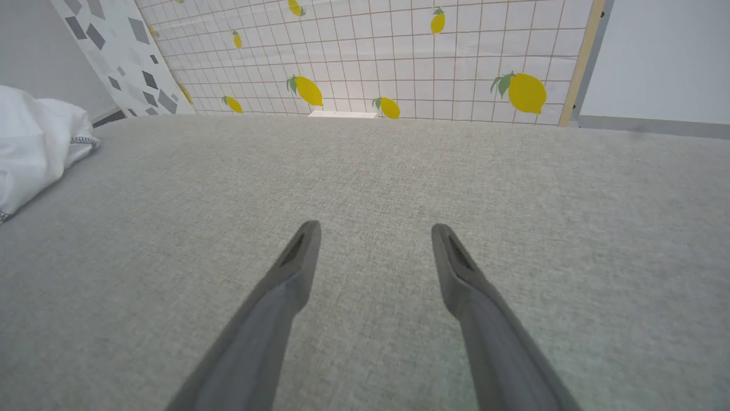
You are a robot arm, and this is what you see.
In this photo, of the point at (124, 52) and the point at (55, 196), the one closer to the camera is the point at (55, 196).
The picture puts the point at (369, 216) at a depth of 15.3 centimeters.
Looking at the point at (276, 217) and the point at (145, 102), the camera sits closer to the point at (276, 217).
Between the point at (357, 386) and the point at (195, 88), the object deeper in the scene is the point at (195, 88).
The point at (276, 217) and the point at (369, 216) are 5.5 centimeters apart.
